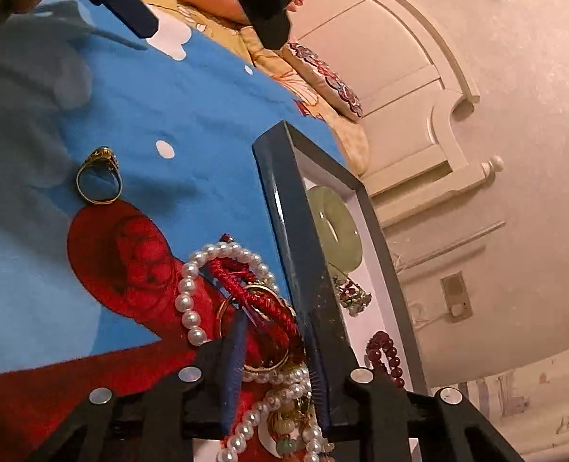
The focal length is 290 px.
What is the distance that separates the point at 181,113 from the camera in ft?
0.542

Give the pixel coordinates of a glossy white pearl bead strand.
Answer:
(184, 301)

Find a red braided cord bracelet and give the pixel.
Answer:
(235, 288)

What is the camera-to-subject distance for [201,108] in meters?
0.185

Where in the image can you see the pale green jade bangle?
(337, 229)

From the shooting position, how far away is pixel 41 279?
7.0cm

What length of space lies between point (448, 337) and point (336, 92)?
0.942 meters

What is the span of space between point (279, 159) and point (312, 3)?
5.436 ft

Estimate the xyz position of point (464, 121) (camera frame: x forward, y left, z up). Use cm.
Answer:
(93.1, -69.8, 43.4)

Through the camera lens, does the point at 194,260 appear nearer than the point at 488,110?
Yes

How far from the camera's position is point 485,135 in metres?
0.883

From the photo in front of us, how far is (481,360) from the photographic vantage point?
0.831 metres

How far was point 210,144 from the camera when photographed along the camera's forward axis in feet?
0.579

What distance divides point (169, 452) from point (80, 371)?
47 millimetres

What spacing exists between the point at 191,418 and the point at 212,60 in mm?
261

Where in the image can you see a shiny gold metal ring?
(100, 177)

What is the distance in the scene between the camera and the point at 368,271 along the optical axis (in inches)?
12.39

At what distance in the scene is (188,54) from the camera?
0.199 m

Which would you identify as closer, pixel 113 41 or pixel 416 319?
pixel 113 41

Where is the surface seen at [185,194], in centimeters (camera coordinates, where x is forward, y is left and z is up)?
(14.3, 5.0, 1.9)

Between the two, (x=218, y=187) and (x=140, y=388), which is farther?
(x=218, y=187)

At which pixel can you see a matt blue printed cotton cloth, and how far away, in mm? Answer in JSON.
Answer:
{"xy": [187, 91], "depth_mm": 179}
